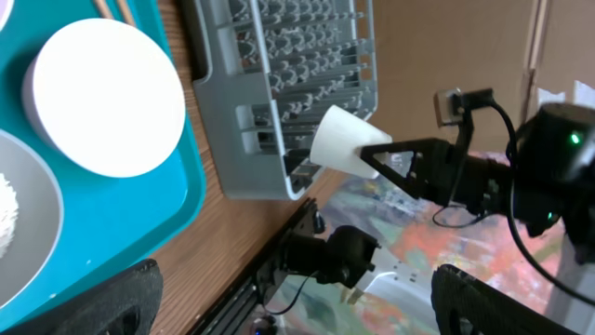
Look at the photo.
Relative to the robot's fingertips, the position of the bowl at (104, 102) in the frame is higher.
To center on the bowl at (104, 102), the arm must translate left.
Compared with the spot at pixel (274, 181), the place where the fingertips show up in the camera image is lower.
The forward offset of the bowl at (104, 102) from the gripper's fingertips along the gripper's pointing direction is 19 centimeters.
